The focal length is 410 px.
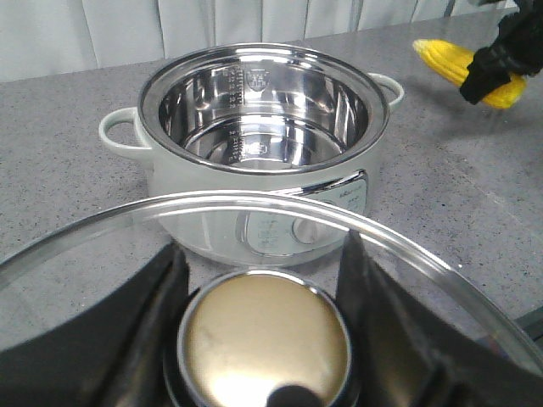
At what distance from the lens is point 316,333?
0.310 ft

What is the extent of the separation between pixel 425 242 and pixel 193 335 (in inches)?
15.50

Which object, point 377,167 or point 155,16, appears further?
point 155,16

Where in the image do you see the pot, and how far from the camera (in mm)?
[264,111], 507 mm

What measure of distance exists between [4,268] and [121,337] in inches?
3.88

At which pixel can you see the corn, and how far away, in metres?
(463, 68), 0.557 metres

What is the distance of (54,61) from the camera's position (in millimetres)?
679

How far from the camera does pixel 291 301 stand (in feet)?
0.329

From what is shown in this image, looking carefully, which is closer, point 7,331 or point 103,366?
point 103,366

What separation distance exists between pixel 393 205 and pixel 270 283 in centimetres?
40.5

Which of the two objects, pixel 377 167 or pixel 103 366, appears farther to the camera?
pixel 377 167

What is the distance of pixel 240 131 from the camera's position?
0.509 metres

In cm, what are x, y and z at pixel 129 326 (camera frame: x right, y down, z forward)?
(-2.6, 2.6, 7.6)

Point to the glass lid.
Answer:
(254,203)

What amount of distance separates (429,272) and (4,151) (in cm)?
55.3

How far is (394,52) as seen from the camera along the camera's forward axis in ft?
2.649

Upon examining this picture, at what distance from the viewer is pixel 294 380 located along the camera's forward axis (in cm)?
8.6

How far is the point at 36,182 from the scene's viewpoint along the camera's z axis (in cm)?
49.5

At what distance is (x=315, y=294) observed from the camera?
0.102 meters

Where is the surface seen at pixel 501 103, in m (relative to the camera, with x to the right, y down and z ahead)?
(0.292, -0.104, 0.535)
